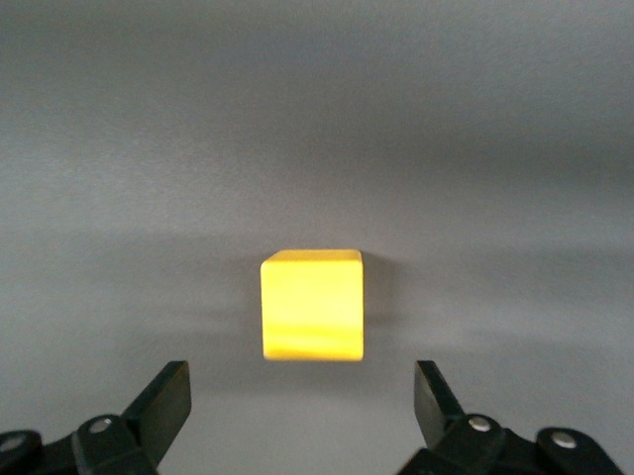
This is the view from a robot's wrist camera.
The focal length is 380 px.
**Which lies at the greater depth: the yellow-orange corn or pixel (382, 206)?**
I don't see any yellow-orange corn in this image.

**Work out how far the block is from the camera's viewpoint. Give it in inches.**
7.4 inches, roughly.

